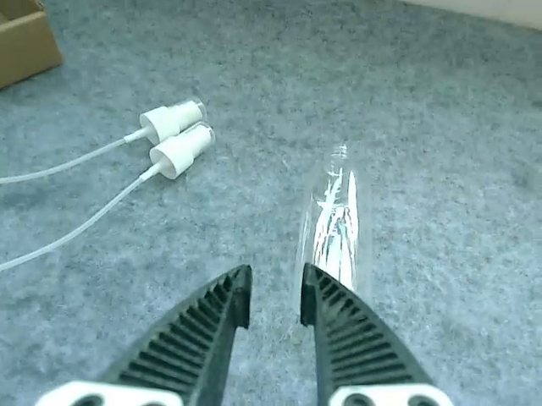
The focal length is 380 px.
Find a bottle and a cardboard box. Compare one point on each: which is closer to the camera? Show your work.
Bottle: at (335, 244), depth ≈ 23.5 cm
Cardboard box: at (29, 50), depth ≈ 26.0 cm
Compare the depths: 23.5 < 26.0
Closer to the camera: bottle
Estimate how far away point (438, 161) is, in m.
0.287
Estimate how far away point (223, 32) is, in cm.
33.6
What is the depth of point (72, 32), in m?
0.309
